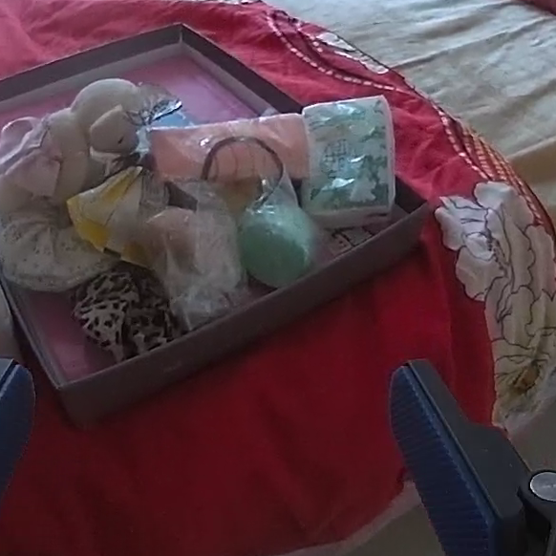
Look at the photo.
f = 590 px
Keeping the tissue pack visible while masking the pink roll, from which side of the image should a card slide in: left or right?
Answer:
Left.
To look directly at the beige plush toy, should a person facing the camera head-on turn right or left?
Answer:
Right.
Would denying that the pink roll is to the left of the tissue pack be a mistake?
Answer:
Yes.
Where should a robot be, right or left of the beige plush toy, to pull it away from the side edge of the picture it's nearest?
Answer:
Right.
